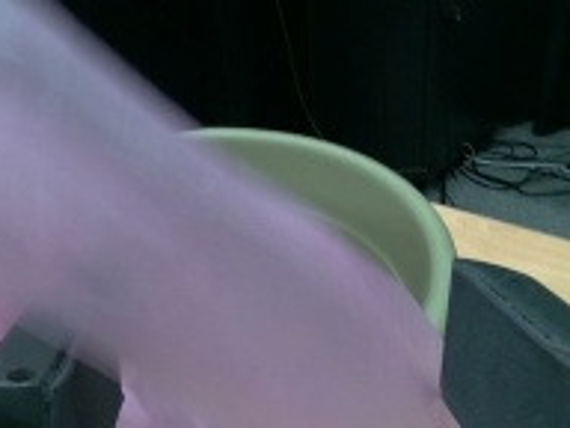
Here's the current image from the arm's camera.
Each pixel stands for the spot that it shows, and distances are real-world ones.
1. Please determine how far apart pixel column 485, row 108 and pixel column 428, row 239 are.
about 204.4 cm
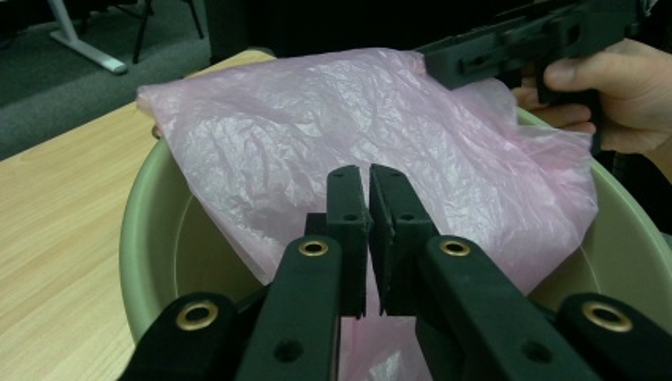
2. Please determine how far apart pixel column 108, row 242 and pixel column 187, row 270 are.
about 23.2 cm
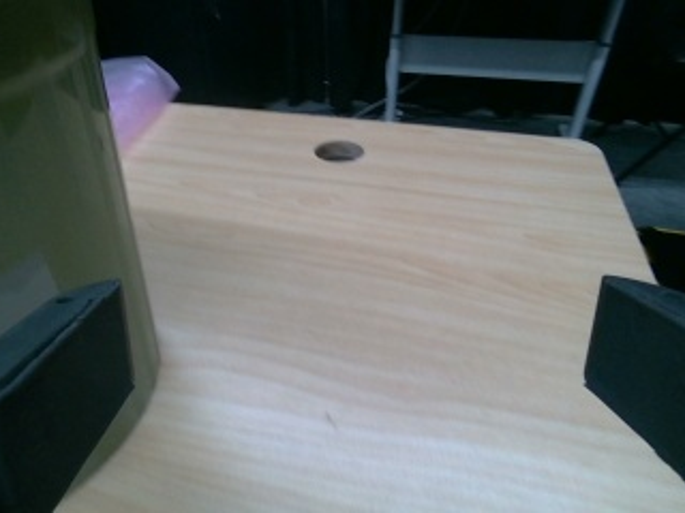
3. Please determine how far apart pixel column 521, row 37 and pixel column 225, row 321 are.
about 196.8 cm
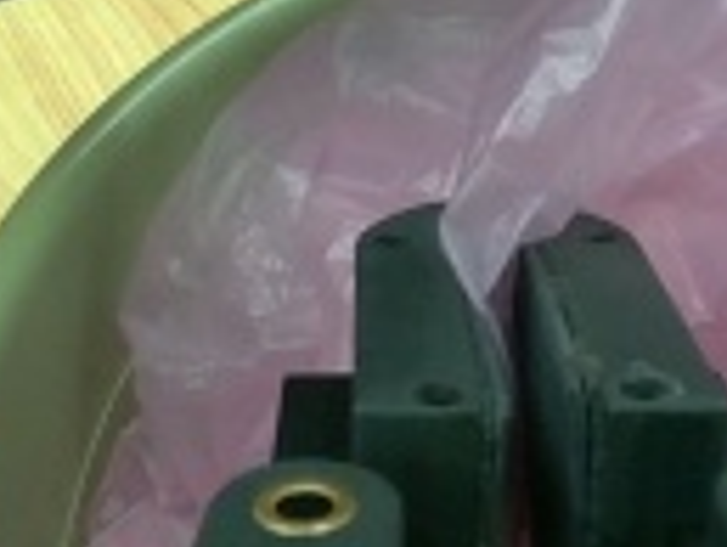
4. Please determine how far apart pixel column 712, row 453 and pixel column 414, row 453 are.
about 1.9 cm
